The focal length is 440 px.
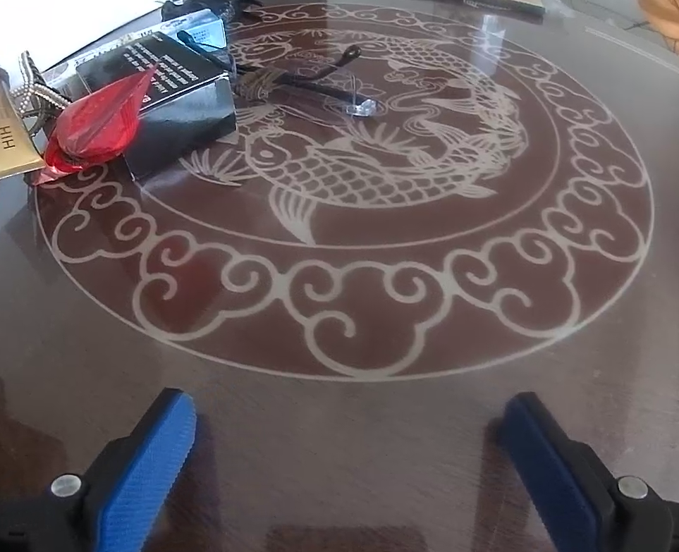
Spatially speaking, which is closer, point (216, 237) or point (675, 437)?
point (675, 437)

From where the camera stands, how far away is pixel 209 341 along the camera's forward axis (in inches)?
5.33

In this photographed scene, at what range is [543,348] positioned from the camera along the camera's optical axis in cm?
13.2

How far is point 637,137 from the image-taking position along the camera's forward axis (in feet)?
0.70

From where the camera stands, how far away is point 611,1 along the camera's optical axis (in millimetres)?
1788

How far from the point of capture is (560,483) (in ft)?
0.24

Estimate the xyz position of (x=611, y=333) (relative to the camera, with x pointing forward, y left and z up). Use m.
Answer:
(0.134, -0.099, -0.021)

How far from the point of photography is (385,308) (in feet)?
0.47

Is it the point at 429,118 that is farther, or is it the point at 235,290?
the point at 429,118

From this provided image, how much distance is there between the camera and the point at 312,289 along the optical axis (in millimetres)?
148

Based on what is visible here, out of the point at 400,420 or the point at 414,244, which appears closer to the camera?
the point at 400,420

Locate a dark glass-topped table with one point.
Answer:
(409, 358)

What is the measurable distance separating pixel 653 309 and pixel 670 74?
0.33 metres

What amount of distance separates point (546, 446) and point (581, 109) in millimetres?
230

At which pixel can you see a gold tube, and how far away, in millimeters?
(0, 132), 163 millimeters

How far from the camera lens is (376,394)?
12.5 centimetres

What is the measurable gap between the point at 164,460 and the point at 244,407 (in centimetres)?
3.4

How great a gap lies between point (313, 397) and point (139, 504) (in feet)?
0.20

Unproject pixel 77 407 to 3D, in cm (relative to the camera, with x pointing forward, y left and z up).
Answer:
(12.0, 8.6, -4.3)
